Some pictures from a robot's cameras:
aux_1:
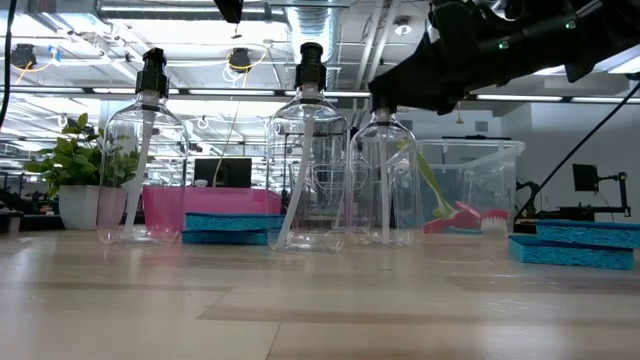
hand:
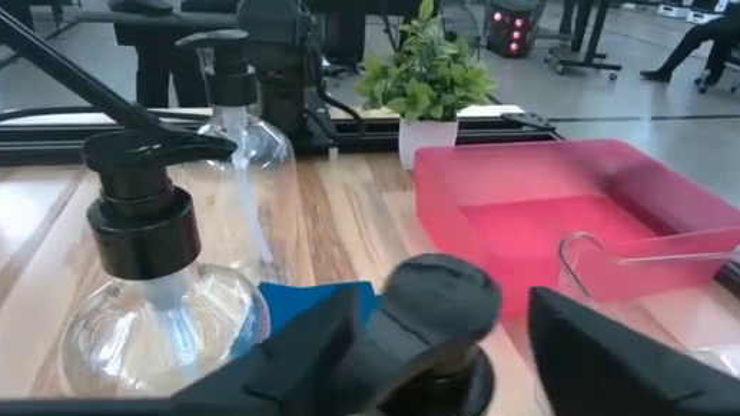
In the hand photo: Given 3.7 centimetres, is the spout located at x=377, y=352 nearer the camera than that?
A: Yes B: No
B
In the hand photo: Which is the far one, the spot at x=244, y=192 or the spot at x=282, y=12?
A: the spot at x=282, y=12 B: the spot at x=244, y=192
A
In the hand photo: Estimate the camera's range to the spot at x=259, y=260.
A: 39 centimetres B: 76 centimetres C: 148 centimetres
A
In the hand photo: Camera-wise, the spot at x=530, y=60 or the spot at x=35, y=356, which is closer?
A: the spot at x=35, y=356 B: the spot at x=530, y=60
A
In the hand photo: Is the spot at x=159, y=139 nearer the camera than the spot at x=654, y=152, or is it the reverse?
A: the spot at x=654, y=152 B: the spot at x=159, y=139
B
